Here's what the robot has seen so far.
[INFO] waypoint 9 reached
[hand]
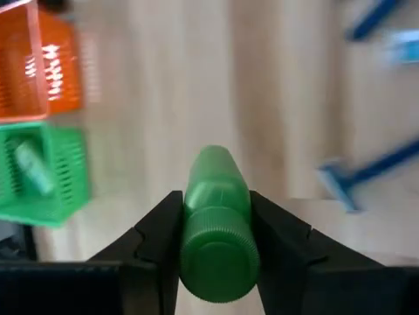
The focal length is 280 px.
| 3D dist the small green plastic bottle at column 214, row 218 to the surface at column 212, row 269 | 0.5 in |
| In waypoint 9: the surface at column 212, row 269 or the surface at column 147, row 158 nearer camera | The surface at column 212, row 269 |
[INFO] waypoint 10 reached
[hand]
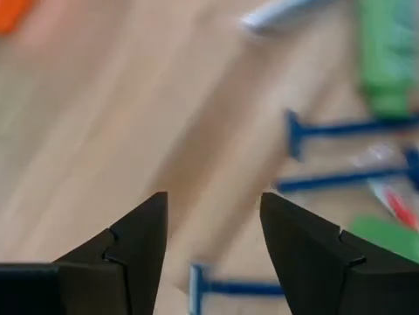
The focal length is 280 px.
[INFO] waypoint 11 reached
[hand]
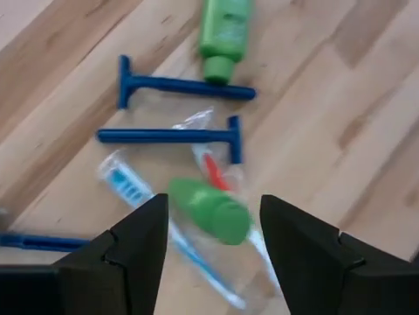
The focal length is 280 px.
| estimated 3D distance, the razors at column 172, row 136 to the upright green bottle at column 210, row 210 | 3.4 in |
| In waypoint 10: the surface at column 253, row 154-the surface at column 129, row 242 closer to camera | The surface at column 129, row 242 |
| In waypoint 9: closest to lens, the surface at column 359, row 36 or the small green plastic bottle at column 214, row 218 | The small green plastic bottle at column 214, row 218 |
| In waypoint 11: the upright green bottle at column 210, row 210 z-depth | 5.9 in |
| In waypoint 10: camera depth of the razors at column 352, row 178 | 9.4 in |
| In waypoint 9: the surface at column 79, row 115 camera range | 12.6 in |
